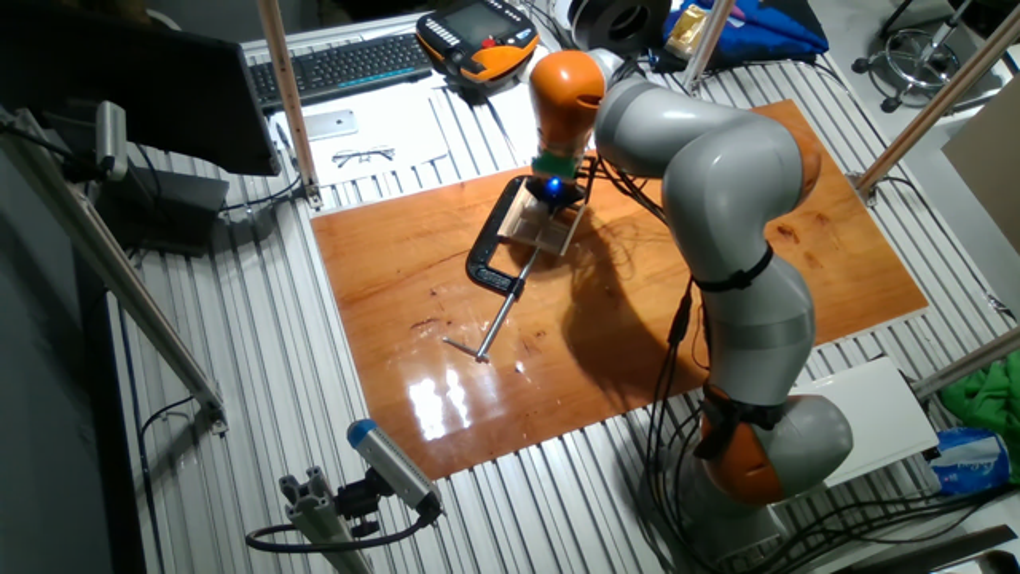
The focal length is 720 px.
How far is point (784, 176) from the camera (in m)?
0.877
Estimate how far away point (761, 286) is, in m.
0.904
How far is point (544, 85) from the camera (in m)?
1.164
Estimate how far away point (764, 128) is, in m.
0.895
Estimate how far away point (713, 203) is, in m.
0.862
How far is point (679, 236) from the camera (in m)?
0.915
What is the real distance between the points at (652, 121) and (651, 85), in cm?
7.7
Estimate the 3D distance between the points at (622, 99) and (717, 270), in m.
0.300
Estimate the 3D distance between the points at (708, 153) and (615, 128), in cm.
19.9
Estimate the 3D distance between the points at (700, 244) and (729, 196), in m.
0.069
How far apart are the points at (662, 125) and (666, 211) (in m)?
0.154
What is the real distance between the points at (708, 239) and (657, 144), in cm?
19.1
